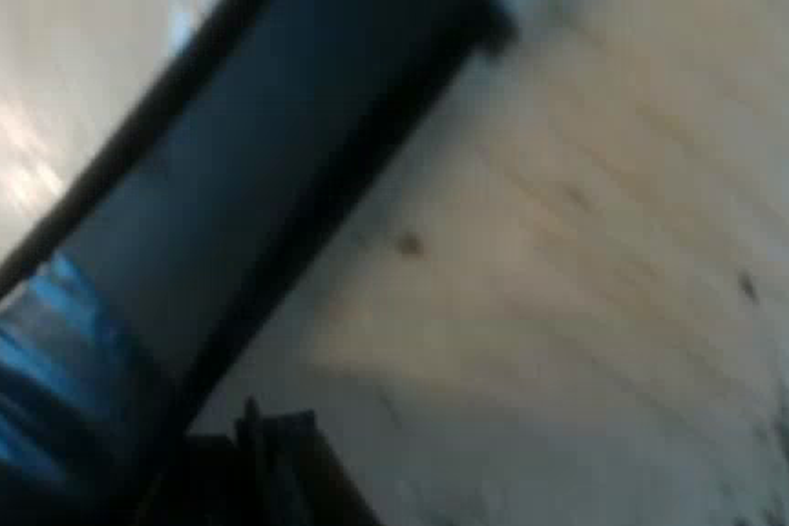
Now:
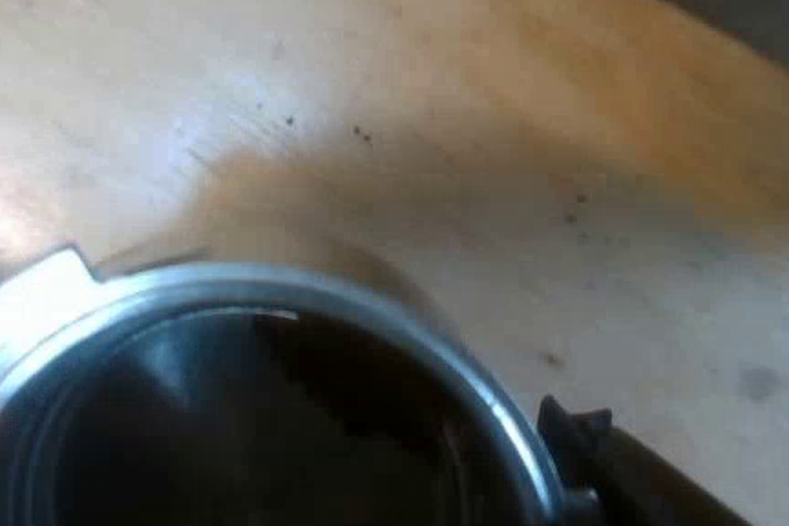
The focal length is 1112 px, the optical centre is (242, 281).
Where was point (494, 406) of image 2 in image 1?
out of view
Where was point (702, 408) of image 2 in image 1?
out of view
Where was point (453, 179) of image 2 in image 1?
out of view
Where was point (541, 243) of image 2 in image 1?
out of view
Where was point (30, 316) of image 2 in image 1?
out of view
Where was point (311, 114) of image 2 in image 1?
out of view
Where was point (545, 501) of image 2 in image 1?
out of view
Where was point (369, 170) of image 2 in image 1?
out of view
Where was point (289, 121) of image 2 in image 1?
out of view
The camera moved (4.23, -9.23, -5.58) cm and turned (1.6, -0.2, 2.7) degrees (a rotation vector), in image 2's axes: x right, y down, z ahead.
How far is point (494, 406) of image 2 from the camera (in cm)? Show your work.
In image 1: out of view, so can't triangulate
Depth by eye ≈ 9.8 cm
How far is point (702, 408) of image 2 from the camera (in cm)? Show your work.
In image 1: out of view, so can't triangulate
Depth by eye ≈ 14.8 cm
